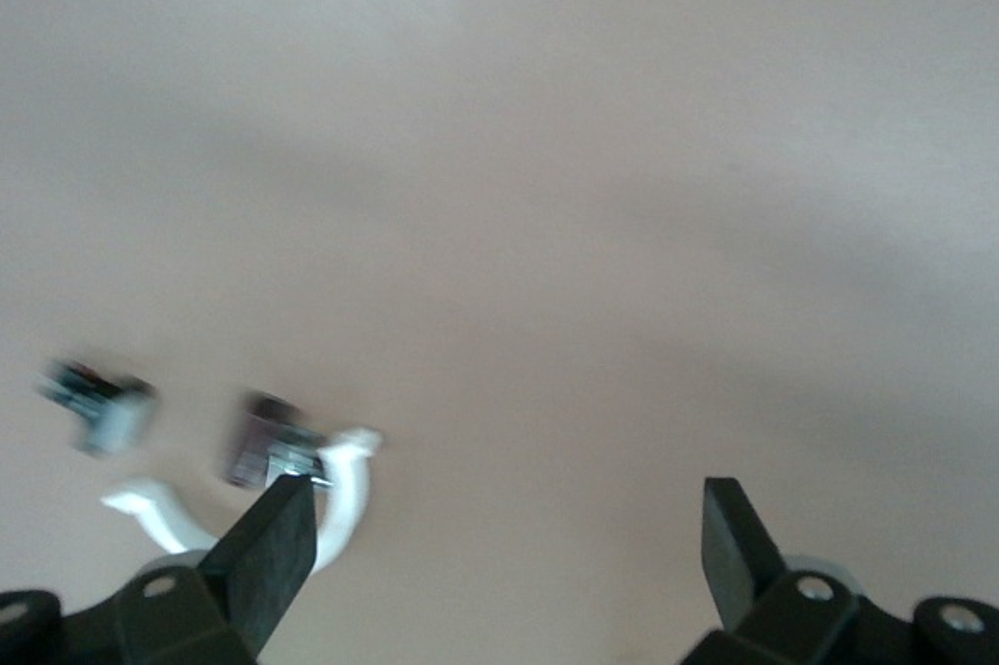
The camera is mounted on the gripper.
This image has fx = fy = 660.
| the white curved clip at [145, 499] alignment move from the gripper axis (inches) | left by 11 / down by 5 |
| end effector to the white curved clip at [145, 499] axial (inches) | 12 |
